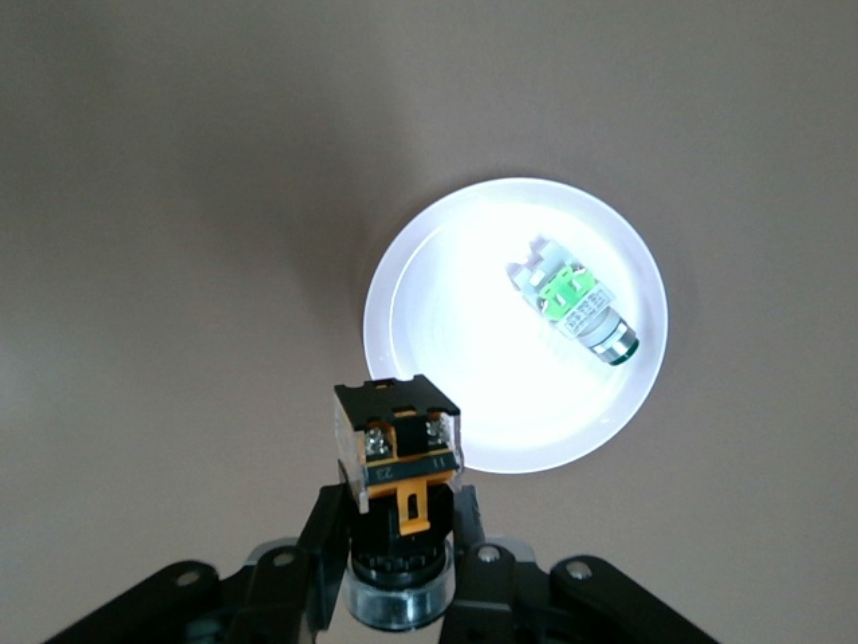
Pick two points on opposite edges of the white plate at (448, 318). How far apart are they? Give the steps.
Physical span ≈ 18.3 cm
Opposite edges: (415, 219), (628, 421)
Span in pixels = √((628 − 415)² + (421 − 219)²) = 294 px
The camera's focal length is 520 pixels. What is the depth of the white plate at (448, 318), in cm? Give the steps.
Depth = focal length × physical span / span in pixels = 520 × 18.3 / 294 = 32.4 cm
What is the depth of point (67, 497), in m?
0.36
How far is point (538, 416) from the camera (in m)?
0.34
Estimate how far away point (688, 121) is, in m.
0.30
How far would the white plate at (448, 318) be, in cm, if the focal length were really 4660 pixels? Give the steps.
Depth = focal length × physical span / span in pixels = 4660 × 18.3 / 294 = 290.1 cm
